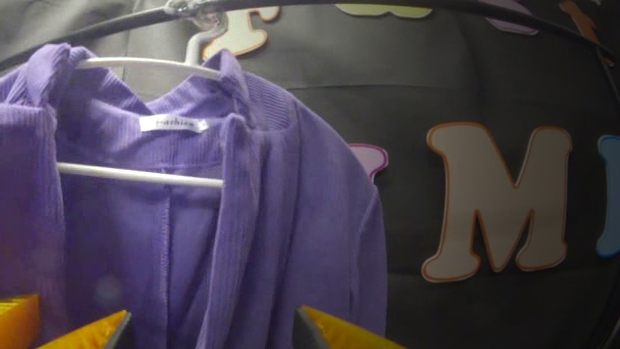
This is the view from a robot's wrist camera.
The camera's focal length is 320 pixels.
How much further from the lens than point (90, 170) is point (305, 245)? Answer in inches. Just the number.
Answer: 3.8
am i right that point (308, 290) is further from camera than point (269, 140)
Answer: yes
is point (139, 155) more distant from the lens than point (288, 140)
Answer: no
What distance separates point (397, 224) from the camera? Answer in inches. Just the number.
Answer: 20.1
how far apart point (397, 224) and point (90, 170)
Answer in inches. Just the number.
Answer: 18.4
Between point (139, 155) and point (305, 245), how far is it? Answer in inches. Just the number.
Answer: 5.8
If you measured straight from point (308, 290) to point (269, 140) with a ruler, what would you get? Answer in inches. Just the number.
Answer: 5.4
